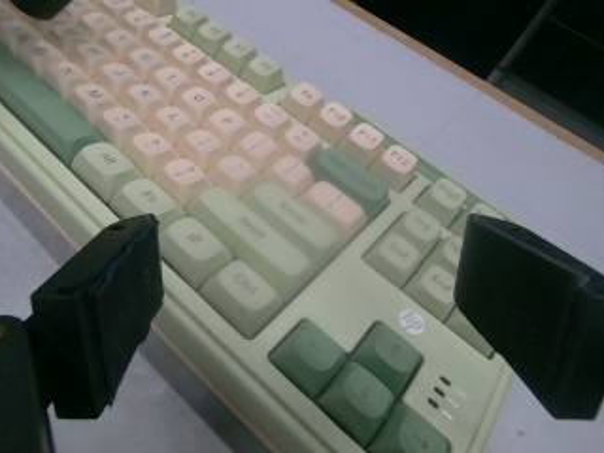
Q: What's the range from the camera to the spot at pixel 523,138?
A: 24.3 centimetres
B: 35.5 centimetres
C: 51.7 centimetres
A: B
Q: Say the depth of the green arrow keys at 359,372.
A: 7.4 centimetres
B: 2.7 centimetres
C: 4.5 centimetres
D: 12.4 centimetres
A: D
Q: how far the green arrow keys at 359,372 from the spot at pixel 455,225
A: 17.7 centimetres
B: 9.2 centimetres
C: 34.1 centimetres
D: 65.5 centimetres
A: B
